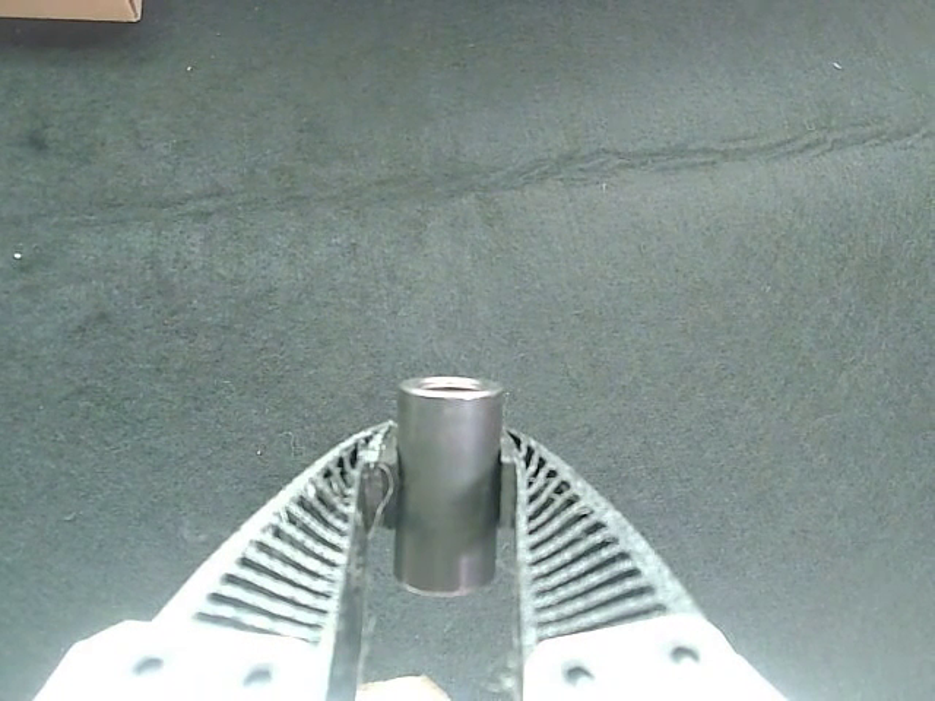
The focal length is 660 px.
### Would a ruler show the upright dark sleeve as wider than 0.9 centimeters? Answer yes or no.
Yes.

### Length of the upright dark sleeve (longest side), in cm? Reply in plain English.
It's 4.0 centimeters long.

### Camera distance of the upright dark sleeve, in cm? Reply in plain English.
The upright dark sleeve sits about 12.0 centimeters away.

